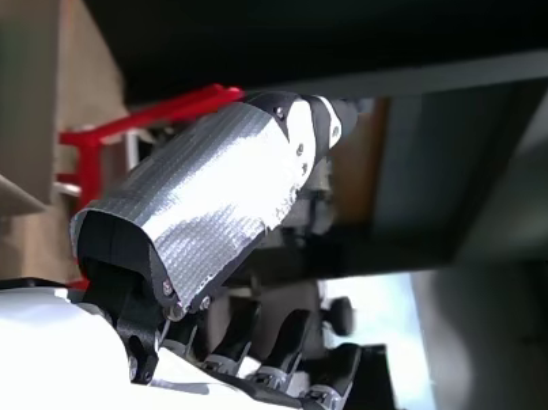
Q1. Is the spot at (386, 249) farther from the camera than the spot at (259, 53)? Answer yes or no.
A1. Yes.

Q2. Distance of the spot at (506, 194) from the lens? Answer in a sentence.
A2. The depth of the spot at (506, 194) is 411 centimeters.

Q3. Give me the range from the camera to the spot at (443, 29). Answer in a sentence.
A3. The camera is separated from the spot at (443, 29) by 281 centimeters.

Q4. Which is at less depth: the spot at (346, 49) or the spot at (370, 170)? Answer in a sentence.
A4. Between the spot at (370, 170) and the spot at (346, 49), the nearer to the camera turns out to be the spot at (346, 49).

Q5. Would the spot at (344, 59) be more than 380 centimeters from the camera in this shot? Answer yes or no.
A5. No.

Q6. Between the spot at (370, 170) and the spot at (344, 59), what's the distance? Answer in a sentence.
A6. The actual distance between the spot at (370, 170) and the spot at (344, 59) is close to 169 centimeters.

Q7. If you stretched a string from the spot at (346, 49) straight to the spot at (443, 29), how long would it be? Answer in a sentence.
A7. Measured point to point, the spot at (346, 49) and the spot at (443, 29) are 50 centimeters apart.

